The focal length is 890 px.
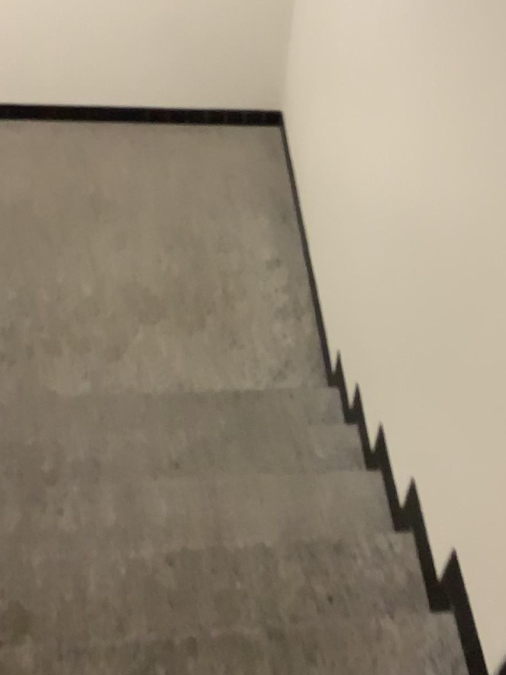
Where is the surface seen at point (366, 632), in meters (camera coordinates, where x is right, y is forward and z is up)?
(0.25, 1.97, -0.65)

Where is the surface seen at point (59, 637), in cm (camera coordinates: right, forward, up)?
(-41, 195, -64)

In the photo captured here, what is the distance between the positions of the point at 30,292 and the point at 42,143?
1.05 meters

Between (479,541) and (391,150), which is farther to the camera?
(391,150)

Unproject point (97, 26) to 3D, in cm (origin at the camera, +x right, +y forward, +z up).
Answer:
(-73, 422, 146)

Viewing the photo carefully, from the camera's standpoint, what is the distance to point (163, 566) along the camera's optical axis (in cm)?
222

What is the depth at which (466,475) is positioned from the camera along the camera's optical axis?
190 cm

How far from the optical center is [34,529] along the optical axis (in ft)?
7.87

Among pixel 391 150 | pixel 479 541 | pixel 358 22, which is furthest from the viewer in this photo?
pixel 358 22

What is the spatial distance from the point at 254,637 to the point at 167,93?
3.16 metres

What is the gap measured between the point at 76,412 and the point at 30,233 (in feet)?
4.00

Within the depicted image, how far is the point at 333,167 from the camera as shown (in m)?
3.29

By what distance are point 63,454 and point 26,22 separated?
2.34m

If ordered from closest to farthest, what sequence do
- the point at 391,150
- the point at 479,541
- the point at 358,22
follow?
the point at 479,541 → the point at 391,150 → the point at 358,22

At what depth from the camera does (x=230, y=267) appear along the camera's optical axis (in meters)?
3.87

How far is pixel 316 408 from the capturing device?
310 centimetres

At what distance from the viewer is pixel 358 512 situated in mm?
2476

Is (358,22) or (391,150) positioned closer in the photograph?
(391,150)

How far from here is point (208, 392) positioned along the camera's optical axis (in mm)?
3179

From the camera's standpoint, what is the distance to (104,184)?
13.8 feet

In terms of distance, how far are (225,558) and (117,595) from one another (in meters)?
0.29

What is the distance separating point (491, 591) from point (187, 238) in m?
2.54
